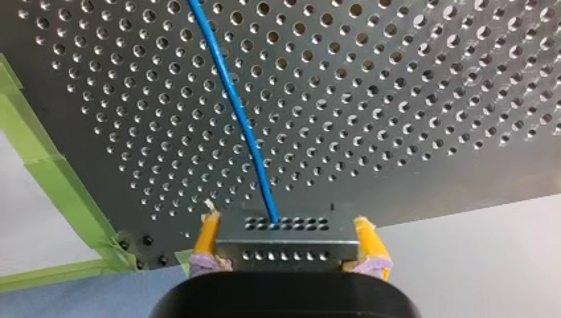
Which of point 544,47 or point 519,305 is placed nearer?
point 544,47

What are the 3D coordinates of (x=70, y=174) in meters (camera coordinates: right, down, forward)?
(-0.197, 0.004, 0.373)

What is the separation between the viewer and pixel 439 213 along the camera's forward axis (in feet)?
1.197

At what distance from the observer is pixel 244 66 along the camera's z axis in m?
0.302

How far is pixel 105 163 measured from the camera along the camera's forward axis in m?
0.363

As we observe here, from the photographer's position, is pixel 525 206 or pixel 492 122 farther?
pixel 525 206

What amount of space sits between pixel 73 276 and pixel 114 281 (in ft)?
0.328

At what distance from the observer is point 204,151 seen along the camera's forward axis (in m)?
0.347

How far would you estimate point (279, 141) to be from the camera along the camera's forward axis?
0.337 metres

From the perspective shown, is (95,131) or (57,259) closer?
(95,131)

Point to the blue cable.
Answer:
(237,105)

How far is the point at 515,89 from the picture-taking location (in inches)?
11.64

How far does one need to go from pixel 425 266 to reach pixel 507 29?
0.783ft

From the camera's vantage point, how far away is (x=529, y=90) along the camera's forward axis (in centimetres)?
29.6

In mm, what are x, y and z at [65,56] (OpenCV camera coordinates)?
(-167, -88, 309)

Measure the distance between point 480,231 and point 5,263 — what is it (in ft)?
1.693

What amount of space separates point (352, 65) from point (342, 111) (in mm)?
38

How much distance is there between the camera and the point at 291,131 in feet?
1.080
